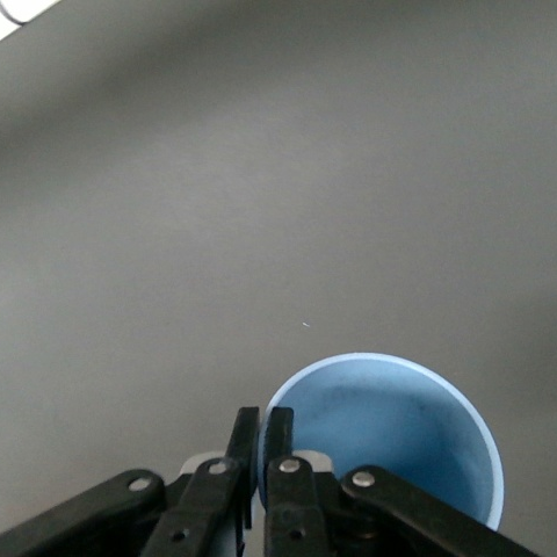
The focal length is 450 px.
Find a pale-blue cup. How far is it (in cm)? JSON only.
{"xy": [385, 429], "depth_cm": 18.1}
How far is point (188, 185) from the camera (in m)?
0.549
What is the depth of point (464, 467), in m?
0.156
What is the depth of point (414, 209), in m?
0.479
